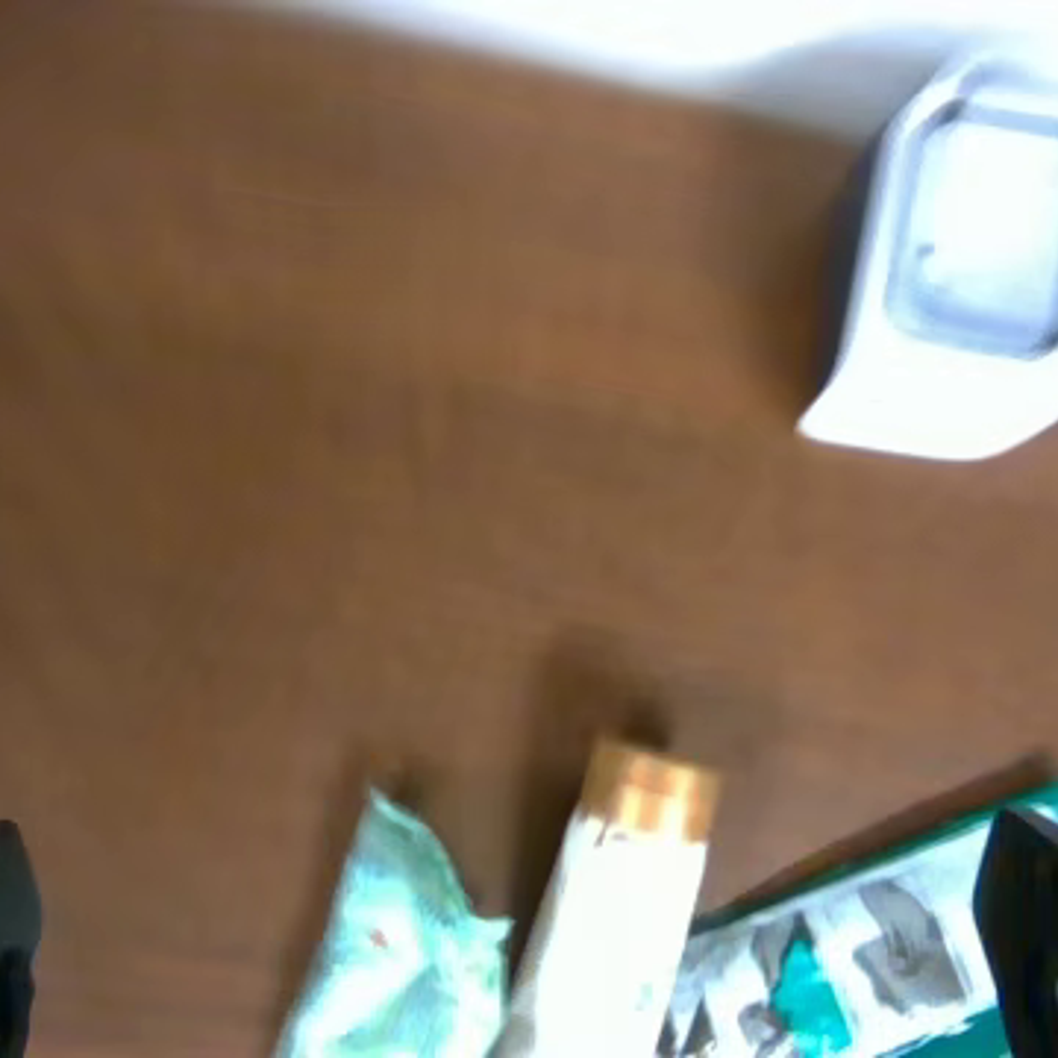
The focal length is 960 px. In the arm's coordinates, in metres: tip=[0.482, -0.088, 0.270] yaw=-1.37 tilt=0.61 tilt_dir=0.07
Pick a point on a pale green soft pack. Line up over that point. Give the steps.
Pale green soft pack: at (404, 988)
Going straight down, the gripper lands at: (446, 721)
Error right in the image: about -0.015 m
Error up in the image: about -0.092 m
Image right, in the arm's axes = (cos(yaw), sin(yaw)) = (cos(-1.37), sin(-1.37)) = (0.199, -0.980)
Image up, in the arm's axes = (-sin(yaw), cos(yaw)) = (0.980, 0.199)
Move = error right * image right + error up * image up = -0.015 * (0.199, -0.980) + (-0.092) * (0.980, 0.199) = (-0.093, -0.004) m
Goal = tip + move = (0.482, -0.088) + (-0.093, -0.004) = (0.389, -0.092) m
Length of the move = sqrt((-0.093)^2 + (-0.004)^2) = 0.093 m
Lined up before the move (within 0.02 m)? 0.093 >= 0.02, so no
